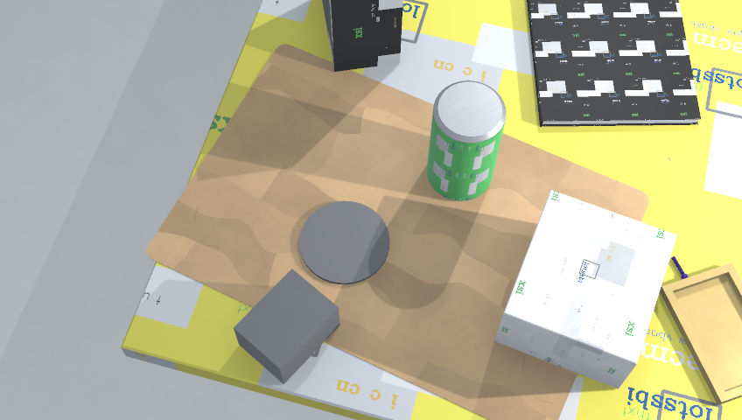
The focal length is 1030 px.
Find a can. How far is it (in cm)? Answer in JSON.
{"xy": [465, 139], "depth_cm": 91.6}
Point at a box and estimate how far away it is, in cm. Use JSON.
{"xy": [586, 290], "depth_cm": 90.1}
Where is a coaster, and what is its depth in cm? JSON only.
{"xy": [344, 242], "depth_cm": 99.7}
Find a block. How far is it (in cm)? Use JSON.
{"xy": [287, 325], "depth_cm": 91.5}
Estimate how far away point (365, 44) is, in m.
1.055
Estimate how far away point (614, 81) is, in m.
1.074
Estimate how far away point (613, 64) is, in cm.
108.4
